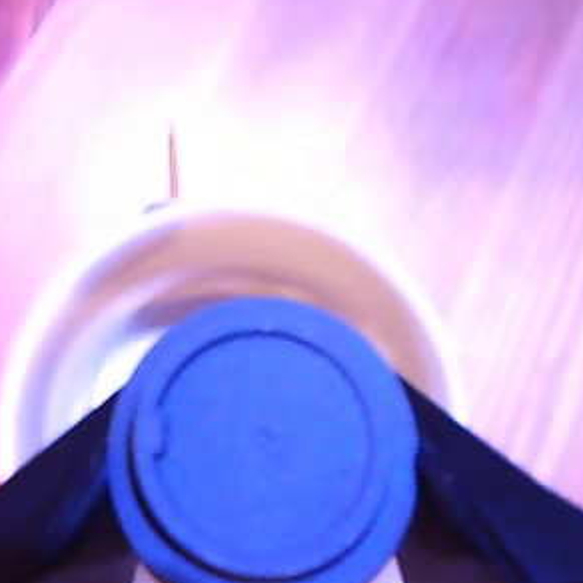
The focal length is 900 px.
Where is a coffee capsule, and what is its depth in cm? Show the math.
Position in the image: (264, 456)
Opposite edges: (106, 452), (413, 468)
Apparent size = √((413 − 106)² + (468 − 452)²) = 307 px
Actual size ≈ 3.5 cm
Distance from the camera = focal length × actual size / apparent size = 900 × 3.5 / 307 = 10.3 cm
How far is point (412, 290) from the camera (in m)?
0.17
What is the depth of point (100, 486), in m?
0.10
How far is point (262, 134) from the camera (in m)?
0.26
